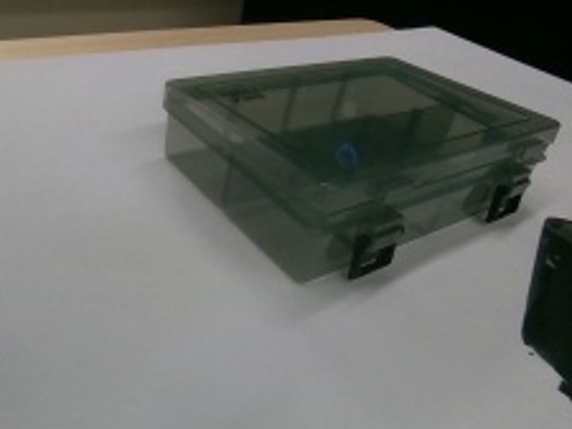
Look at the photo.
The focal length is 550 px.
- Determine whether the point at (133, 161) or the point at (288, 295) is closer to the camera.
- the point at (288, 295)
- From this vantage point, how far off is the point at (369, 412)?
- 214 millimetres
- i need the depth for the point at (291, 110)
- 381 millimetres
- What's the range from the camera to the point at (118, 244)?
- 254 millimetres
